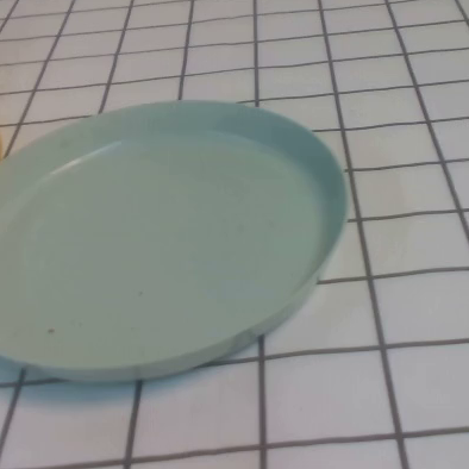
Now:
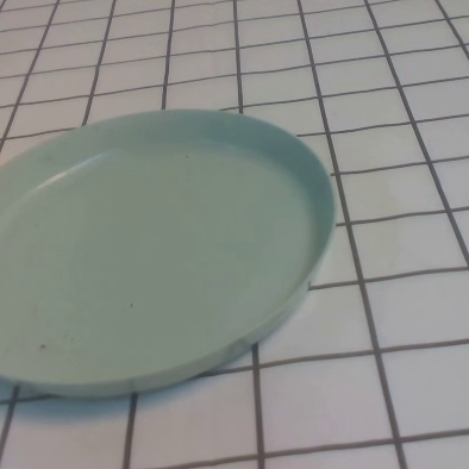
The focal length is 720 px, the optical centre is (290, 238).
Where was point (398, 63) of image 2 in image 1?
[415, 62]
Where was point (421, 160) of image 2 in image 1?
[435, 159]
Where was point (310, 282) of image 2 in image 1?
[318, 277]
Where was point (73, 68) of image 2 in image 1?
[91, 56]
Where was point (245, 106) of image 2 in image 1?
[261, 100]
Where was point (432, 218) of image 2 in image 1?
[443, 217]
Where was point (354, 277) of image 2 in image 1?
[362, 273]
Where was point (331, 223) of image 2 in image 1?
[342, 219]
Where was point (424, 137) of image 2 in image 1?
[438, 137]
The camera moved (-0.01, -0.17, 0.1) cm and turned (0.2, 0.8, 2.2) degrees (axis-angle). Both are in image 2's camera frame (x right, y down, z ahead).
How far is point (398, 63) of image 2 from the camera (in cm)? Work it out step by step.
Match in image 1: (415, 62)
Lens distortion: small
Corrected for the turn = (415, 62) rotated by (-0.2, -0.8, -2.2) degrees = (398, 61)
Disparity in y = 61 - 63 = -2 px, too small to triangulate
Depth by eye: about 46.3 cm
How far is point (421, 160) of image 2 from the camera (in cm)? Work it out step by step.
Match in image 1: (435, 159)
Lens distortion: small
Corrected for the turn = (435, 159) rotated by (-0.2, -0.8, -2.2) degrees = (421, 156)
Disparity in y = 156 - 160 = -4 px, too small to triangulate
Depth by eye: about 38.1 cm
